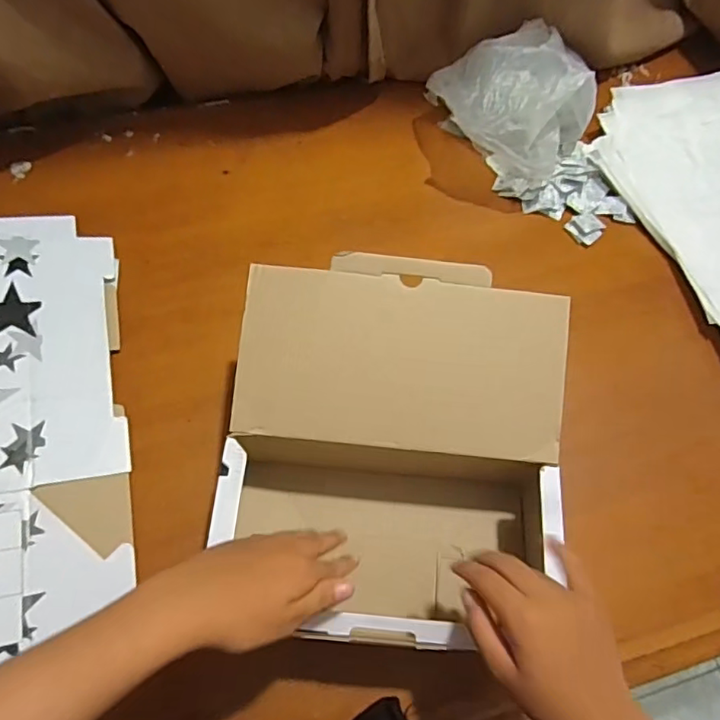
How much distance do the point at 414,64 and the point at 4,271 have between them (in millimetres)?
545

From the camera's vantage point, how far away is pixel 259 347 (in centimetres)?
47.2

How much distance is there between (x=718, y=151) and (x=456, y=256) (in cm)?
37.2

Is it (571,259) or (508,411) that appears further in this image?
(571,259)

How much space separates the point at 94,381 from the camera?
563mm

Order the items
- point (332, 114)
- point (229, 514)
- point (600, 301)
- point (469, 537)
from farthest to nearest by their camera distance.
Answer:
point (332, 114), point (600, 301), point (469, 537), point (229, 514)

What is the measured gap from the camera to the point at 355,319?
1.570 ft

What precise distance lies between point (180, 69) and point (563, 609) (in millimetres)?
677

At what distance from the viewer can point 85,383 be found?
559 millimetres

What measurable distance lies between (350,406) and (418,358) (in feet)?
0.238

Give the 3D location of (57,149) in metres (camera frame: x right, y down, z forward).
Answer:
(-0.376, -0.261, 0.695)

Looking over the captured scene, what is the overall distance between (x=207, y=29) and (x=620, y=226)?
524 mm

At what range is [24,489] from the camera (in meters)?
0.507

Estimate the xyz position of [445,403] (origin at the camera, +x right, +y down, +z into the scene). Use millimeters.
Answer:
(75, 37, 485)

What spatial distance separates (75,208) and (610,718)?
2.256 ft

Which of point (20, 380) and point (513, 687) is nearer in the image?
point (513, 687)

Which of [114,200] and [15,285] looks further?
[114,200]

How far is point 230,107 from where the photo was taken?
0.728 meters

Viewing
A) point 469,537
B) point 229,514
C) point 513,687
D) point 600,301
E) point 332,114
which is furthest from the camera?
point 332,114

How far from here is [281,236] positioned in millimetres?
670

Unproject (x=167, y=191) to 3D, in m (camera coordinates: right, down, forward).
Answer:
(-0.231, -0.202, 0.669)

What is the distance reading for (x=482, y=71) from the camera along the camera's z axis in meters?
0.630

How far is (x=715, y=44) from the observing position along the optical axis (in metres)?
0.783
